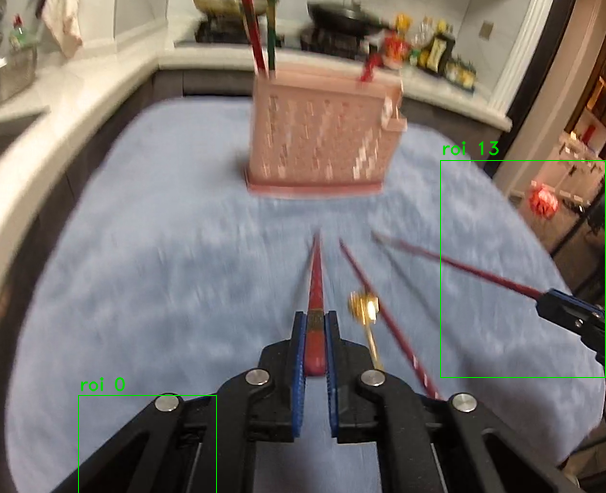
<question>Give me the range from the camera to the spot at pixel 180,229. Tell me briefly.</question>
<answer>About 11.2 inches.</answer>
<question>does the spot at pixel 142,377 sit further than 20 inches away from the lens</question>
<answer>no</answer>
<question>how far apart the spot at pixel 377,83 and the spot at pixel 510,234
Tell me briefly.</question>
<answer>About 12.0 inches.</answer>
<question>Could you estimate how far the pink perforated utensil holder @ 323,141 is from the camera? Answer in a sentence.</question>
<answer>The camera is 12.2 inches from the pink perforated utensil holder @ 323,141.</answer>
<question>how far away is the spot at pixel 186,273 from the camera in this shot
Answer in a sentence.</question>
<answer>That's 9.9 inches.</answer>
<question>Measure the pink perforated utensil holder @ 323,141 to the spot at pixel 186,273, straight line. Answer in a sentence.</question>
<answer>My estimate is 7.7 inches.</answer>
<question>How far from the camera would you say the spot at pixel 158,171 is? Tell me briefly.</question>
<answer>Looks like 13.7 inches.</answer>
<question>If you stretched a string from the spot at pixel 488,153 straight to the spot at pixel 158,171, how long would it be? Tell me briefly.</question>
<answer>~49.9 inches</answer>
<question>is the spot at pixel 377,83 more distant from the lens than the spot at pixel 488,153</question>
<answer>no</answer>
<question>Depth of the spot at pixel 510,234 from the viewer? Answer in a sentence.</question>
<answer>The depth is 15.1 inches.</answer>
